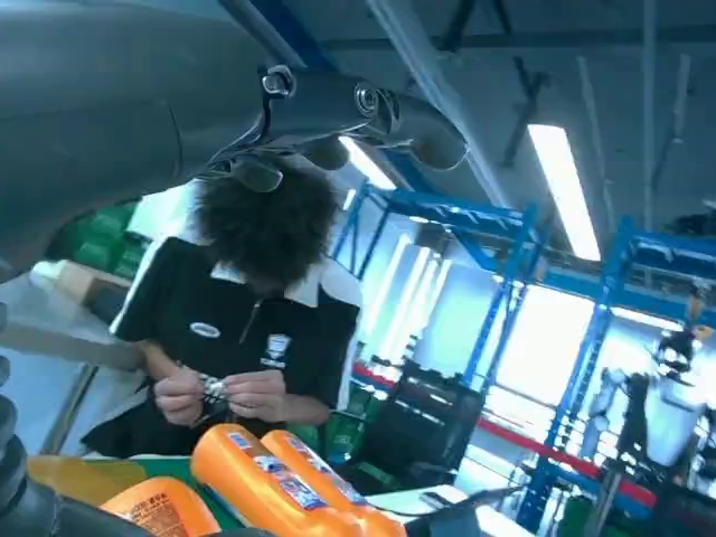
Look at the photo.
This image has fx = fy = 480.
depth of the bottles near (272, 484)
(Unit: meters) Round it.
about 0.52m

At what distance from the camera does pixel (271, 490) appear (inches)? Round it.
about 20in

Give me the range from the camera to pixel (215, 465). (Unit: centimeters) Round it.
about 56cm

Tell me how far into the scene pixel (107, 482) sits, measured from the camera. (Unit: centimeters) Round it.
about 51cm

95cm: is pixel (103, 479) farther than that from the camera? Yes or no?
no

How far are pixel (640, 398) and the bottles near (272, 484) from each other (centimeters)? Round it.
about 265cm

